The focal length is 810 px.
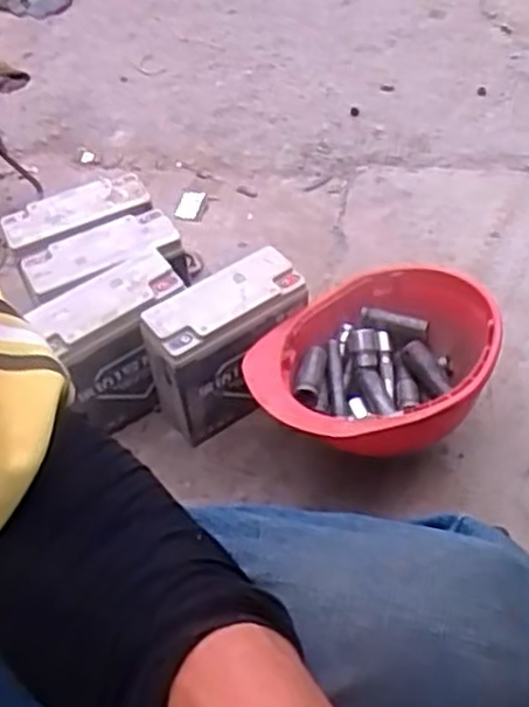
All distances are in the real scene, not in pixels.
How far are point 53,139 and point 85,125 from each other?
0.06m

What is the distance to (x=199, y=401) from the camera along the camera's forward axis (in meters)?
0.90

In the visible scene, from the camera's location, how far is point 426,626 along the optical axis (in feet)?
1.08

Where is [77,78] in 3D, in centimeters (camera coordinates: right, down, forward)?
(-31.7, -46.6, 137.4)

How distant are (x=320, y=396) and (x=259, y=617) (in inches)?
21.33

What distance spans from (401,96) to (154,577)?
1.15 metres

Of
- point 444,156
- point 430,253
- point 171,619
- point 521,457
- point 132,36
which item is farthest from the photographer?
point 132,36

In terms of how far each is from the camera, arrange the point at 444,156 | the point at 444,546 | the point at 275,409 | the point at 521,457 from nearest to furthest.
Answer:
the point at 444,546 → the point at 275,409 → the point at 521,457 → the point at 444,156

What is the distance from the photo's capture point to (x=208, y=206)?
1183mm

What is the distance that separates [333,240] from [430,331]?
28.2 cm

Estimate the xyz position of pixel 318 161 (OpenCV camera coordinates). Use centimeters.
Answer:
(8.3, -29.6, 123.7)

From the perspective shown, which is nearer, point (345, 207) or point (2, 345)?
point (2, 345)

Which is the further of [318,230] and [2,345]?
[318,230]

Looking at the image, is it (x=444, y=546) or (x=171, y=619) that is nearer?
(x=171, y=619)

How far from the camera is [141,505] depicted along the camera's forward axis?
1.146ft

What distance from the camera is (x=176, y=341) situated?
835 mm

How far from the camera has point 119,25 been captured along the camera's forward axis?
4.899 feet

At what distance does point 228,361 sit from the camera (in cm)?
89.0

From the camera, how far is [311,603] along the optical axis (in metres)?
0.35

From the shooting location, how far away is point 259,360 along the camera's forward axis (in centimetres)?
85.0

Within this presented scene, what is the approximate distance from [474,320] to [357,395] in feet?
0.50

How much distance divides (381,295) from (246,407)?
202 millimetres

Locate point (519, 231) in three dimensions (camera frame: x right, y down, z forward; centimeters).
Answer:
(35.2, -16.8, 109.6)
